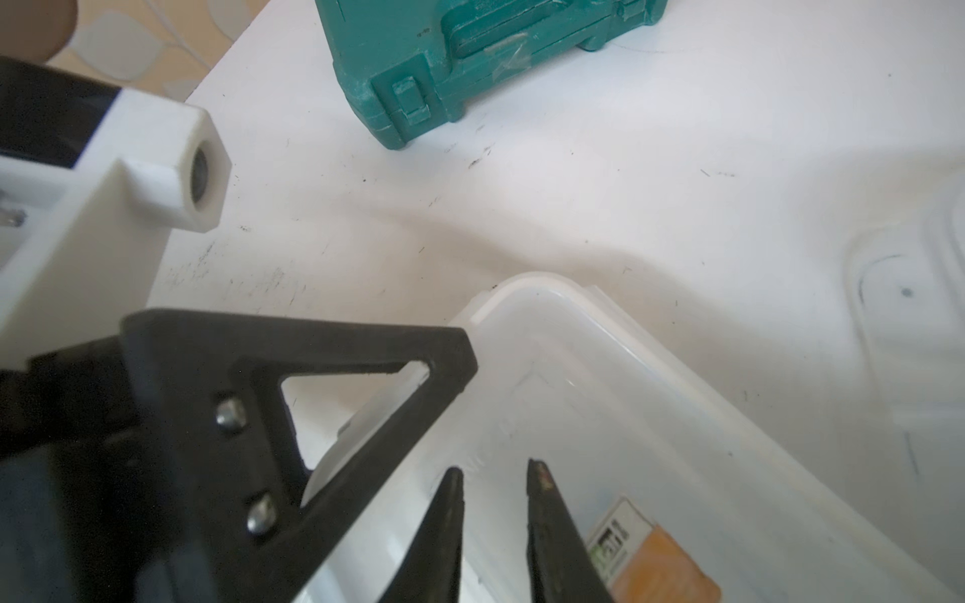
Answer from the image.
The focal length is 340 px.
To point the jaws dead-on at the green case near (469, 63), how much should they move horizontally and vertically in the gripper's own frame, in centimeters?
Left 1.6cm and up 11.7cm.
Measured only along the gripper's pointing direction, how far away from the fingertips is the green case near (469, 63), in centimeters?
Roughly 20.9cm.
